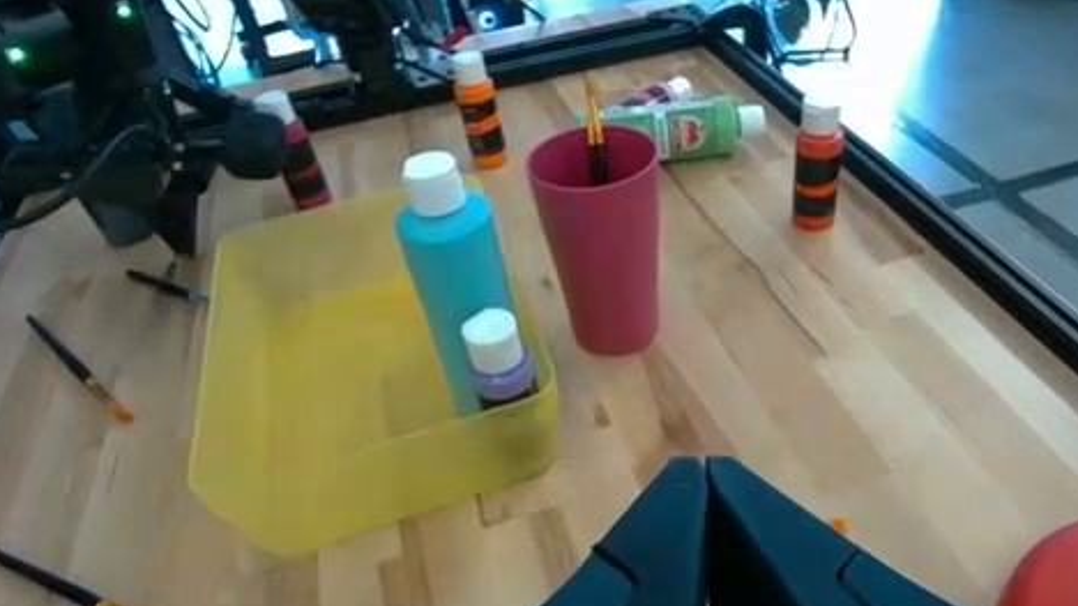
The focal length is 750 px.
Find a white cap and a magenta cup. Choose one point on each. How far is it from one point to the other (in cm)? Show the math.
White cap: pixel (431, 173), depth ≈ 35.2 cm
Magenta cup: pixel (600, 220), depth ≈ 41.3 cm
Difference in the image plane ≈ 7.6 cm
Depth difference = 41.3 − 35.2 = 6.1 cm
Distance = √(difference in the image plane² + depth difference²) = √(7.6² + 6.1²) = 9.7 cm
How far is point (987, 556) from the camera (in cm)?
36.5
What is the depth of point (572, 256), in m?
0.437
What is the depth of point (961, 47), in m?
2.787
